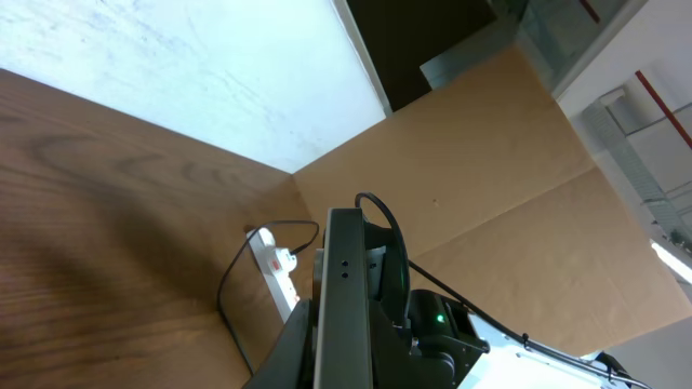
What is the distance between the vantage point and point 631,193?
2768 mm

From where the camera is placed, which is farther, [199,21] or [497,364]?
[199,21]

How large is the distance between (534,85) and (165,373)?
3.341 ft

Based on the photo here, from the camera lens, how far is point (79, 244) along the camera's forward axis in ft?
1.198

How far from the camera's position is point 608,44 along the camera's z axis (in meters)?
1.572

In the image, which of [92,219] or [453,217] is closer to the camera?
[92,219]

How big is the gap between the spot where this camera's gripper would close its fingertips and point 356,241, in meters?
0.021

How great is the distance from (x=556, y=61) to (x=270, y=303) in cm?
297.2

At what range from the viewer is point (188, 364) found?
1.367ft

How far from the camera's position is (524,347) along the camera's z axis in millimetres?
323

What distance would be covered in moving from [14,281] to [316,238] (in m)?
0.785

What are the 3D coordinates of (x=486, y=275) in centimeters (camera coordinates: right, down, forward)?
(36.7, 21.4, 93.5)

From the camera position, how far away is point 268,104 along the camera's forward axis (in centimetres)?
70.2

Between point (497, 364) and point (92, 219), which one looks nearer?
point (497, 364)

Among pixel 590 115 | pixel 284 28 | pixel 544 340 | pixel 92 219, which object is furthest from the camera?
pixel 590 115

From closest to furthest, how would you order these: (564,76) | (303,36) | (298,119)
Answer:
(303,36)
(298,119)
(564,76)

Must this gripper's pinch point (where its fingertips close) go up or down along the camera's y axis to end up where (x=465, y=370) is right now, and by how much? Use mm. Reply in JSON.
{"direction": "down", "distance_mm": 114}

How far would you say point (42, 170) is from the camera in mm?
370

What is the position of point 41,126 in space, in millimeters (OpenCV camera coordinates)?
(-348, -77, 394)

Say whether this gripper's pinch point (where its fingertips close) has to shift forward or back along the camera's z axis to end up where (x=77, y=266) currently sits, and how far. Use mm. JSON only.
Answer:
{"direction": "forward", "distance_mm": 258}

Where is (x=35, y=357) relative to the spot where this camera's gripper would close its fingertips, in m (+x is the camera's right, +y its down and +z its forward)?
(-0.255, 0.099, 0.190)

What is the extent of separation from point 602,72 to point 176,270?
2.364 metres

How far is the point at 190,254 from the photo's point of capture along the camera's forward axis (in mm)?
516

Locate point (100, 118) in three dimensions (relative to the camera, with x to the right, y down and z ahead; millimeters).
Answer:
(-345, -106, 483)

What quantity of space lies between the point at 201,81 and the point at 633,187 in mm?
3321

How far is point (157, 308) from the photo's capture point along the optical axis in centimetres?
41.6

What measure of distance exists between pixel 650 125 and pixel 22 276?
3.378 metres
